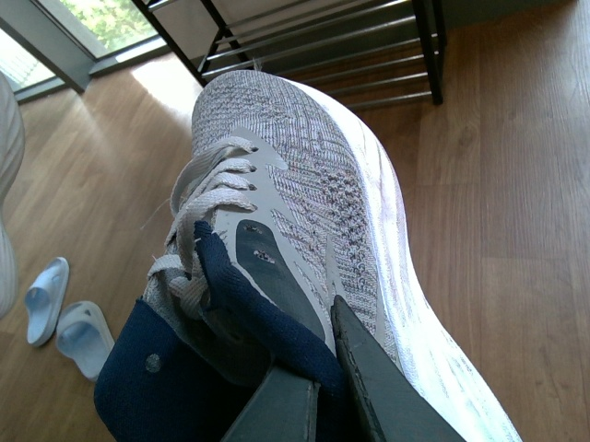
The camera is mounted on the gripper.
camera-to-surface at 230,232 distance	9.1cm.
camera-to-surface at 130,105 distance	151.7cm.
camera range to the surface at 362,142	16.8cm.
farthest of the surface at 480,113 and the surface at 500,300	The surface at 480,113.
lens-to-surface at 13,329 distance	103.4cm.
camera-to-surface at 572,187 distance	56.0cm.
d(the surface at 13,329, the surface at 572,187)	136.5cm.
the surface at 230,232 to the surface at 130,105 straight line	165.3cm.
